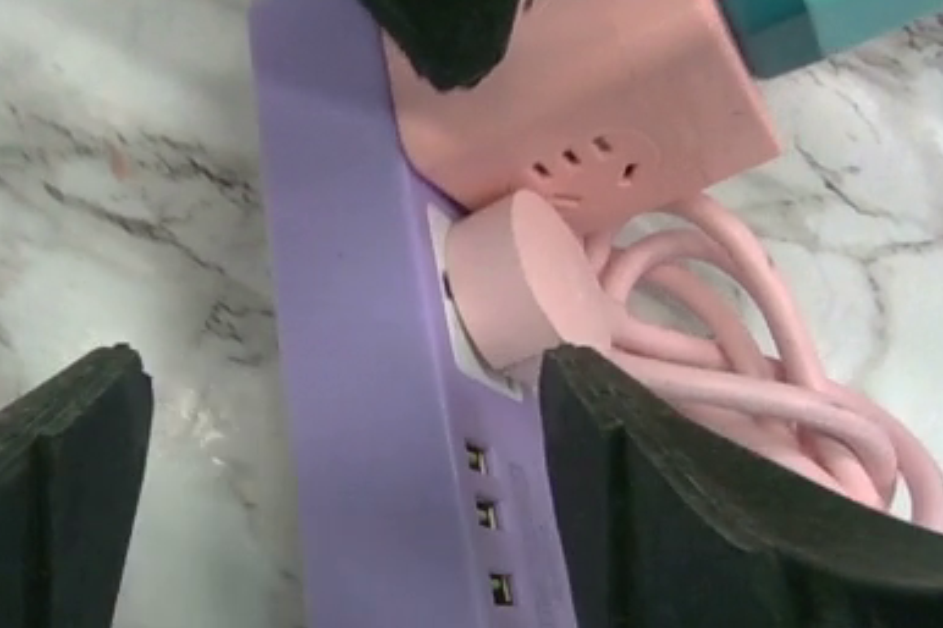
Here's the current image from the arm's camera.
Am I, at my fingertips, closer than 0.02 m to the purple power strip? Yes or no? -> no
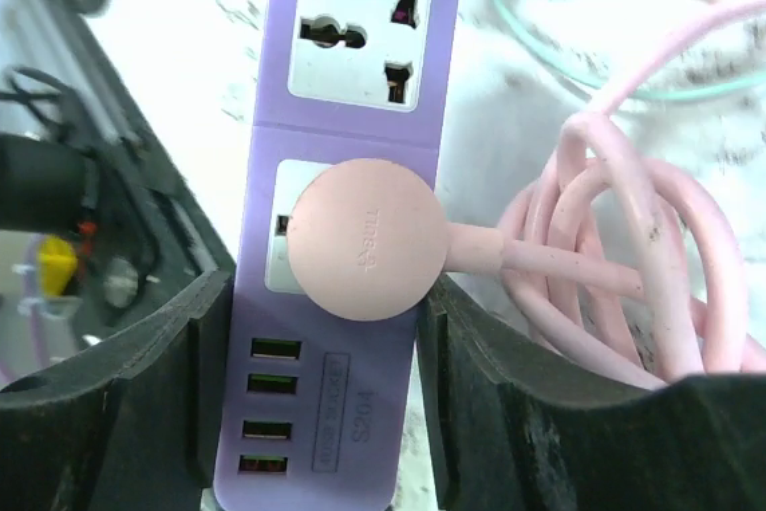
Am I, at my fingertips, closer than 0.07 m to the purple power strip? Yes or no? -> yes
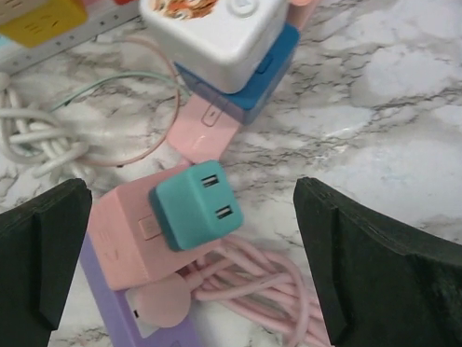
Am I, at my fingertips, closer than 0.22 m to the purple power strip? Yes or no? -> yes
